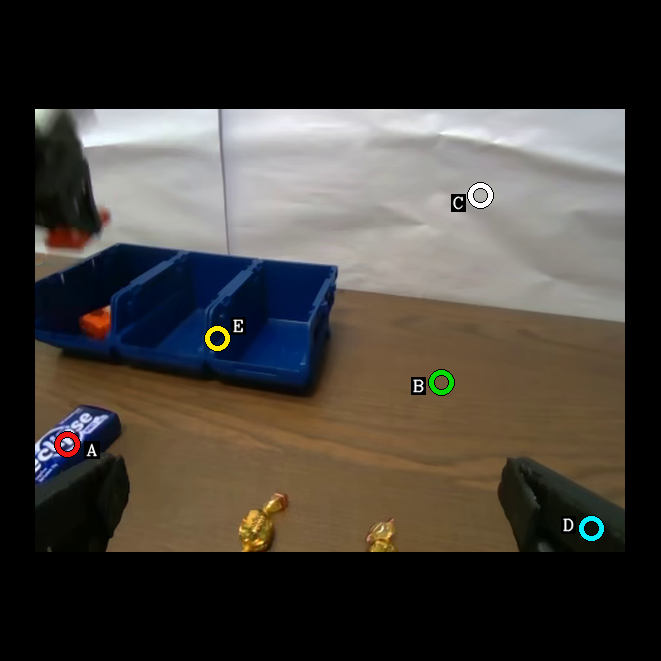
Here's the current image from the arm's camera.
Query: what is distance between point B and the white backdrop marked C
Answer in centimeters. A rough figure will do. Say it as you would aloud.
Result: twenty-five centimetres
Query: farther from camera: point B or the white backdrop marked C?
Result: the white backdrop marked C
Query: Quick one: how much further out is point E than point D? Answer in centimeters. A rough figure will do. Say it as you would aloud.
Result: thirty-one centimetres
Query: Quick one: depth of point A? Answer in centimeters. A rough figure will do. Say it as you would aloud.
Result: twenty-eight centimetres
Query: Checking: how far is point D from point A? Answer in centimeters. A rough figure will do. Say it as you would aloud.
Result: thirty-two centimetres
